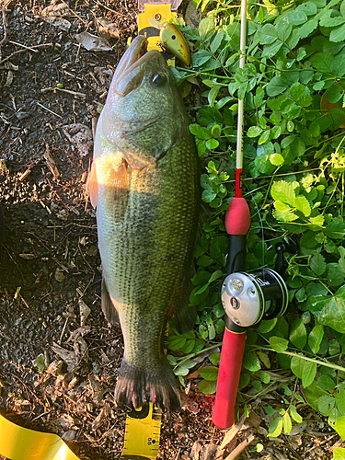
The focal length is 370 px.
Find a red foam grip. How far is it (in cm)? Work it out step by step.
Position in the image: (228, 379)
Endpoints: (222, 429), (235, 332)
Apparent span = sqrt((235 - 222)**2 + (429 - 332)**2) = 98 px
Actual span ~ 10.8 cm
Depth = focal length * actual span / apparent span = 370 * 10.8 / 98 = 40.8 cm
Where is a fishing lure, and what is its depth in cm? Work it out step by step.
Position in the image: (173, 40)
Endpoints: (151, 17), (189, 63)
Apparent span = sqrt((189 - 151)**2 + (63 - 17)**2) = 60 px
Actual span ~ 7.0 cm
Depth = focal length * actual span / apparent span = 370 * 7.0 / 60 = 43.2 cm
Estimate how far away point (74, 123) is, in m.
0.471
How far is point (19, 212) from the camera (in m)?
0.472
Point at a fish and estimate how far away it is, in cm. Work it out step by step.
Position in the image: (144, 218)
Endpoints: (142, 36), (147, 400)
Apparent span = sqrt((147 - 142)**2 + (400 - 36)**2) = 364 px
Actual span ~ 39.5 cm
Depth = focal length * actual span / apparent span = 370 * 39.5 / 364 = 40.2 cm
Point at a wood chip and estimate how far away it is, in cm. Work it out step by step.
Position in the image: (51, 163)
Endpoints: (46, 145), (57, 178)
Apparent span = sqrt((57 - 46)**2 + (178 - 145)**2) = 35 px
Actual span ~ 4.4 cm
Depth = focal length * actual span / apparent span = 370 * 4.4 / 35 = 46.5 cm
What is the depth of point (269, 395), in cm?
45.2
